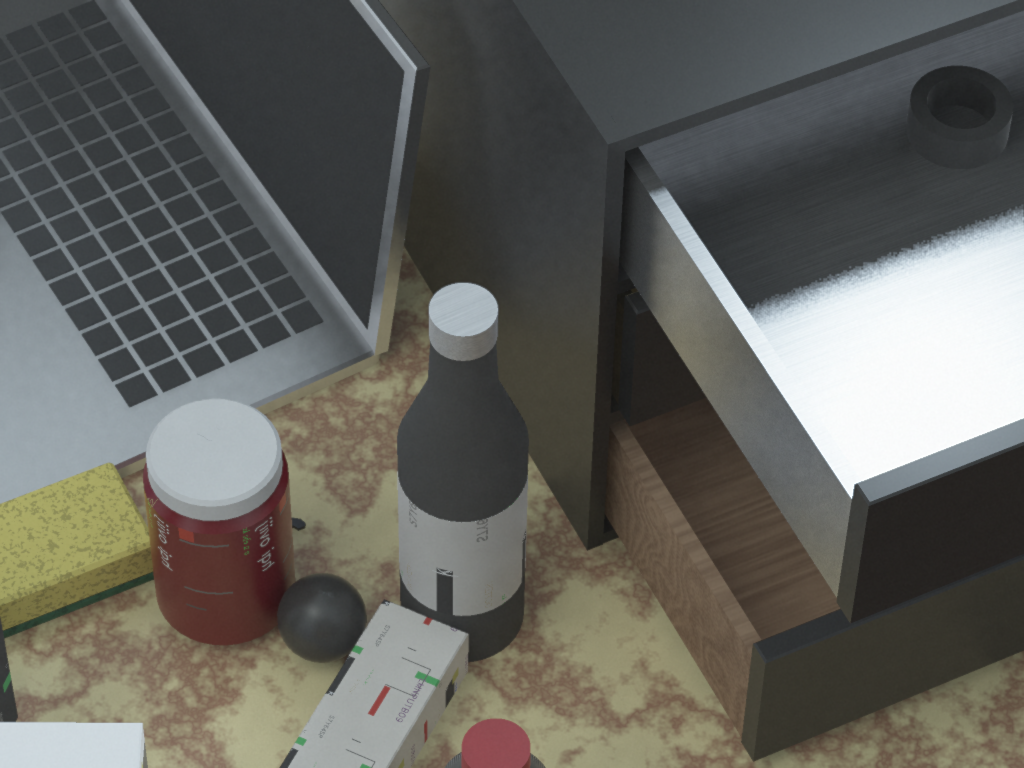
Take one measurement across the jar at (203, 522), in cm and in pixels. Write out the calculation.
Real size ~ 6.6 cm
Opposite edges: (148, 527), (291, 516)
Size in the image = sqrt((291 - 148)**2 + (527 - 516)**2) = 143 px
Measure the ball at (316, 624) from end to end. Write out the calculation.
Real size ~ 4.2 cm
Opposite edges: (298, 655), (343, 579)
Size in the image = sqrt((343 - 298)**2 + (655 - 579)**2) = 88 px
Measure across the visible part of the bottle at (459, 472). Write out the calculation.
Real size ~ 5.9 cm
Opposite edges: (397, 472), (527, 472)
Size in the image = 527 - 397 = 130 px
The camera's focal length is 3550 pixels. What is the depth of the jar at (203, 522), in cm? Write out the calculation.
Depth = focal length * real size / size in the image = 3550 * 6.6 / 143 = 163.8 cm
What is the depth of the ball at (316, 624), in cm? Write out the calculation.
Depth = focal length * real size / size in the image = 3550 * 4.2 / 88 = 169.4 cm
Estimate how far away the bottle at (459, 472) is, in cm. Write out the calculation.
Depth = focal length * real size / size in the image = 3550 * 5.9 / 130 = 161.1 cm
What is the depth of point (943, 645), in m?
1.657
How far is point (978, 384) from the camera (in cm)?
155.2
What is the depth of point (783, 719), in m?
1.640
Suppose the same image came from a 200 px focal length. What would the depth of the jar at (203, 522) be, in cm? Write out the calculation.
Depth = focal length * real size / size in the image = 200 * 6.6 / 143 = 9.2 cm
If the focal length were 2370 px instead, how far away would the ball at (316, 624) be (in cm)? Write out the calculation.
Depth = focal length * real size / size in the image = 2370 * 4.2 / 88 = 113.1 cm
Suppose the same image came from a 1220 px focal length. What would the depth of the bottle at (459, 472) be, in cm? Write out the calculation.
Depth = focal length * real size / size in the image = 1220 * 5.9 / 130 = 55.4 cm
